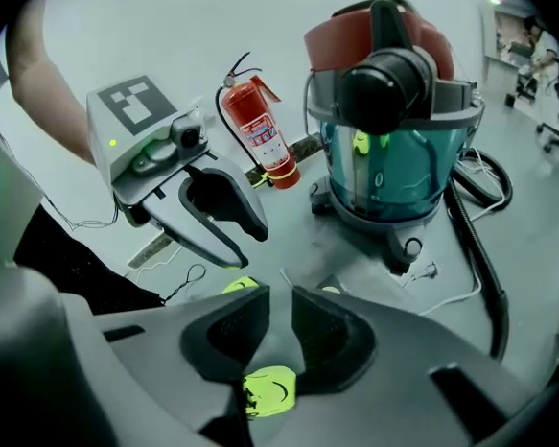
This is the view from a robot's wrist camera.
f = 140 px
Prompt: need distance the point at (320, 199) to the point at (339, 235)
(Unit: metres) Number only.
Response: 0.120

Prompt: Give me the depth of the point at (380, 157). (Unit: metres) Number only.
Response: 0.179

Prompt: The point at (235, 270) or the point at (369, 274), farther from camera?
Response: point at (235, 270)

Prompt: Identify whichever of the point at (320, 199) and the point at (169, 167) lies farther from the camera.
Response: point at (320, 199)

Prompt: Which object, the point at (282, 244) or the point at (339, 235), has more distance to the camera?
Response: point at (282, 244)

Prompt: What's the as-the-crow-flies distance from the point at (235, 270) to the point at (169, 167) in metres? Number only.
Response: 0.444

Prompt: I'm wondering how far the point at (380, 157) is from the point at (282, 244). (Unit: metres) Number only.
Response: 0.366

